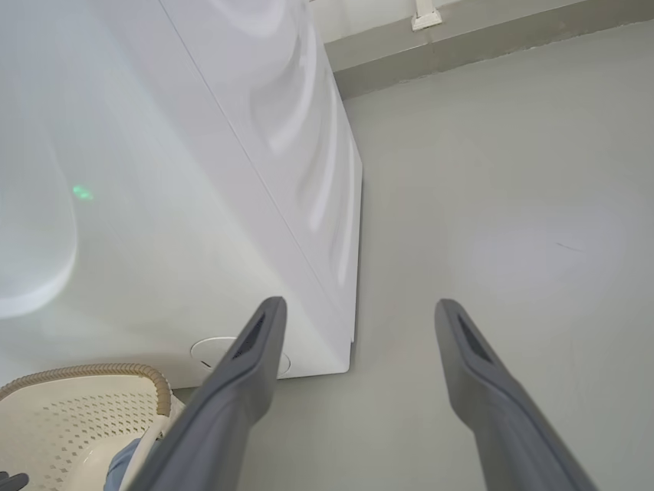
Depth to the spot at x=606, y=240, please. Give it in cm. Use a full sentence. The distance from the camera to the spot at x=606, y=240 is 41 cm.
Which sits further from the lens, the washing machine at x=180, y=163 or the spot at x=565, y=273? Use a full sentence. Out of the spot at x=565, y=273 and the washing machine at x=180, y=163, the one further from the camera is the spot at x=565, y=273.
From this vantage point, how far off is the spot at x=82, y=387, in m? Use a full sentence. Relative to the camera, the spot at x=82, y=387 sits at a depth of 0.41 m.
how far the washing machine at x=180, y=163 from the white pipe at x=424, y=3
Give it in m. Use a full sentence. distance from the washing machine at x=180, y=163 to the white pipe at x=424, y=3 is roughly 0.81 m
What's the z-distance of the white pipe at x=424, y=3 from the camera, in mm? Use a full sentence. The distance from the camera to the white pipe at x=424, y=3 is 796 mm.
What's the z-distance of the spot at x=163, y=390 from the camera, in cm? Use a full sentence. The camera is separated from the spot at x=163, y=390 by 35 cm.
